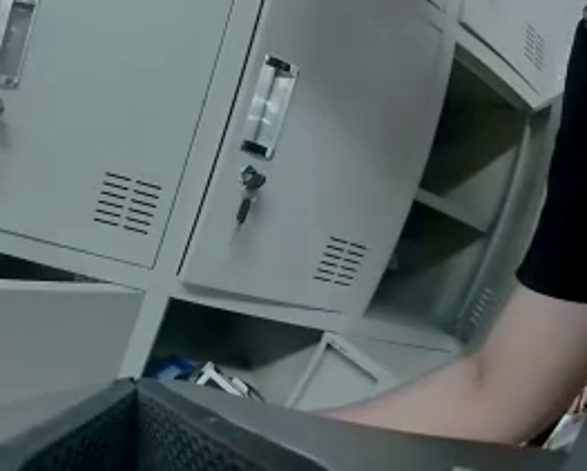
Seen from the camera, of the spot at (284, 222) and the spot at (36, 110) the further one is the spot at (284, 222).
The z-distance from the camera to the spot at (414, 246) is 85.8 centimetres.
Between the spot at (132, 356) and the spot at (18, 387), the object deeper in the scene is the spot at (132, 356).
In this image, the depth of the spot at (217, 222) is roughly 38.3 centimetres.
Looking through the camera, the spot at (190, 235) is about 39.2 centimetres away.
